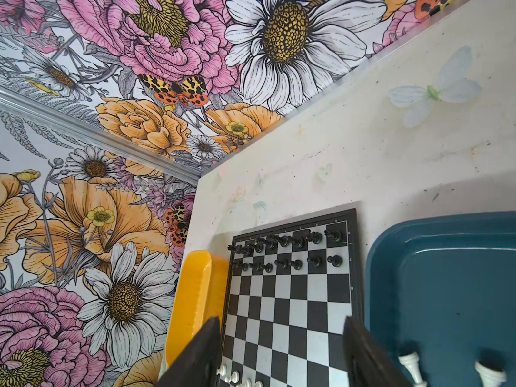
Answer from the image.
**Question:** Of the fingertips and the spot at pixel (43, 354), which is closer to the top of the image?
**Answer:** The fingertips are nearer the top of the image than the spot at pixel (43, 354).

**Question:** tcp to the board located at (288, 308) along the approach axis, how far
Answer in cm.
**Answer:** 18.4 centimetres in the pointing direction.

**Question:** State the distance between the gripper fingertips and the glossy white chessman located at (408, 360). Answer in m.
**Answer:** The fingertips are 0.217 metres from the glossy white chessman located at (408, 360).

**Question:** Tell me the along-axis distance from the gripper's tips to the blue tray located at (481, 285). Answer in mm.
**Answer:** 96 millimetres from the fingertips.

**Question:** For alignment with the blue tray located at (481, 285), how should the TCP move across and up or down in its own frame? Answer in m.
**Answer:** To line the gripper up with the blue tray located at (481, 285) in its own frame, it should move 0.203 metres to the right and 0.077 metres down.

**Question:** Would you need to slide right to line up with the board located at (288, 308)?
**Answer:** yep

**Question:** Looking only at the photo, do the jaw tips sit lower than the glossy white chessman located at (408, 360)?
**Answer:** Nope.

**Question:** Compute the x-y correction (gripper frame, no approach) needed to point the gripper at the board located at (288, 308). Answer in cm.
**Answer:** To line the gripper up with the board located at (288, 308) in its own frame, it should move 1.5 centimetres to the right and 21.3 centimetres down.

